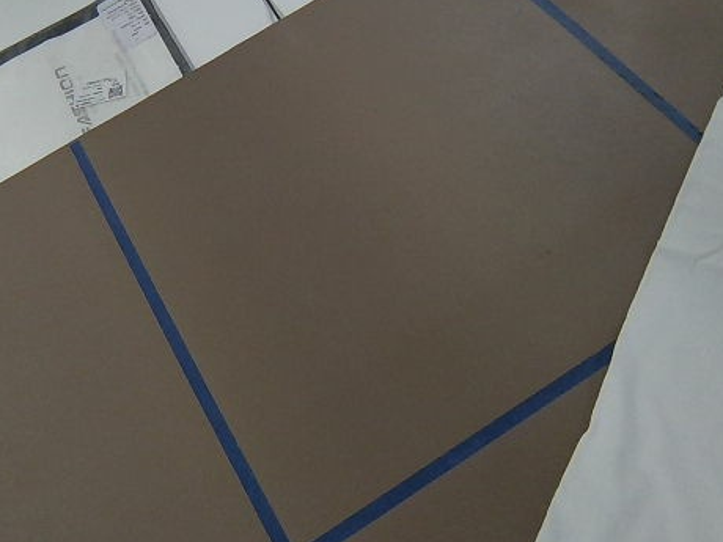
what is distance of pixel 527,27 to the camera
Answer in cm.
It's 61.0 centimeters away.
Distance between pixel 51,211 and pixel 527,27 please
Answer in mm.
About 424 millimeters.
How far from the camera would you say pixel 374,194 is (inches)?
Maybe 22.1 inches.
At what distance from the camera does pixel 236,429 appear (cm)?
It's about 49.6 centimeters away.
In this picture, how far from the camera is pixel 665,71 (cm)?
I'd estimate 57.4 centimeters.
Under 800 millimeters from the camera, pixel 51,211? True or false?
true
